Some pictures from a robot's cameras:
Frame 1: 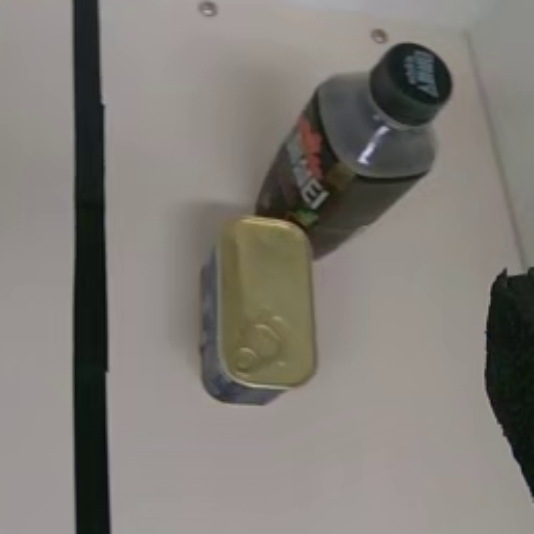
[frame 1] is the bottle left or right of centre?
right
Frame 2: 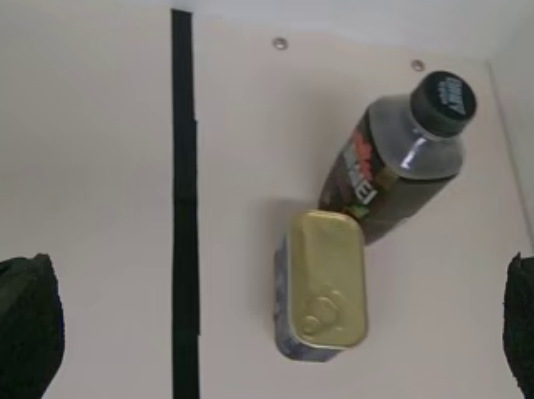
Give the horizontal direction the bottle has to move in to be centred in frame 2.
left
